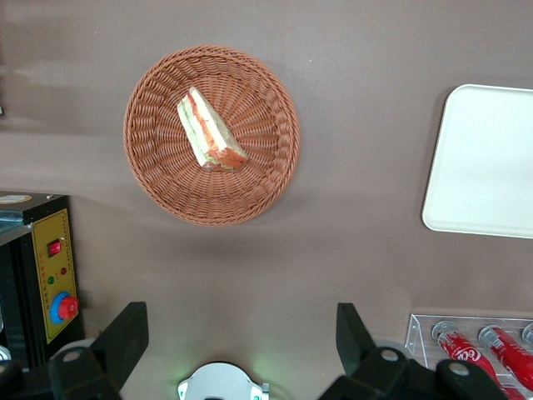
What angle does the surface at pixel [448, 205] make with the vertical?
90 degrees
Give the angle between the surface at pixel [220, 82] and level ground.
0 degrees
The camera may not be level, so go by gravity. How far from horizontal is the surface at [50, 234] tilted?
88 degrees
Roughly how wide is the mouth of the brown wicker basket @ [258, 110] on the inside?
27.3 centimetres
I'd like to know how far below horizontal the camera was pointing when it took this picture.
76 degrees
